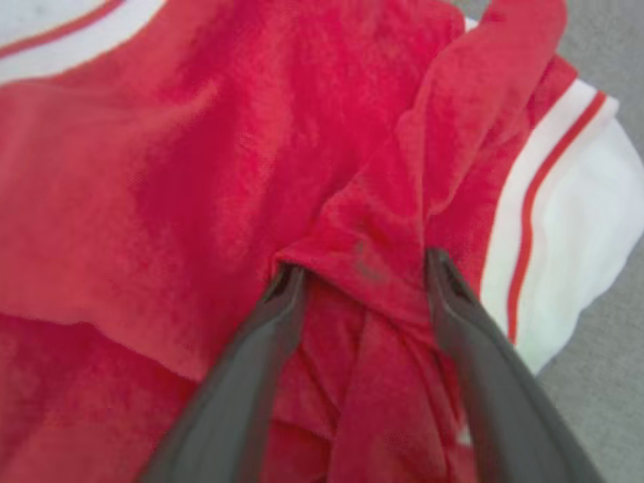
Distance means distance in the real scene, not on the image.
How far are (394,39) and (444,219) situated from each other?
2.42 inches

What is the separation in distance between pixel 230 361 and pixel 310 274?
37 mm

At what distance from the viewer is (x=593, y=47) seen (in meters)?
0.12

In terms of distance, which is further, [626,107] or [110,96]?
[626,107]

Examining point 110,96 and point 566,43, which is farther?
point 566,43

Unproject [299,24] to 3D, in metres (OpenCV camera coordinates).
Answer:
(-0.007, -0.066, 0.099)

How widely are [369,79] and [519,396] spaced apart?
0.10 m

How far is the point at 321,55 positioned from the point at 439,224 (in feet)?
0.21

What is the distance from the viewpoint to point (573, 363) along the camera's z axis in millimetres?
122

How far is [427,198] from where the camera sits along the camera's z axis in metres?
0.10

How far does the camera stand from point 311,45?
0.10 meters

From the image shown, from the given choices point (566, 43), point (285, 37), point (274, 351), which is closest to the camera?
point (274, 351)

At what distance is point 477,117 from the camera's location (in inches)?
3.69

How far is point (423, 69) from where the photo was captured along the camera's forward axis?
103mm

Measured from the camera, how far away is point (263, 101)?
0.10 m

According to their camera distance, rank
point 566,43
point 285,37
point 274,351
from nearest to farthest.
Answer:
1. point 274,351
2. point 285,37
3. point 566,43

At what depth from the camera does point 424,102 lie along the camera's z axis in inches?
3.79

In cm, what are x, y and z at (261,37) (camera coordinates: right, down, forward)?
(-1.7, -6.0, 9.7)

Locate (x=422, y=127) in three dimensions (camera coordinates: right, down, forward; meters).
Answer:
(0.031, -0.035, 0.096)

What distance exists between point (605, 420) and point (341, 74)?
0.18m

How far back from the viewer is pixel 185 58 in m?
0.09

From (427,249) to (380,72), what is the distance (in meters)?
0.06

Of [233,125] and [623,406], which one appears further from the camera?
[623,406]
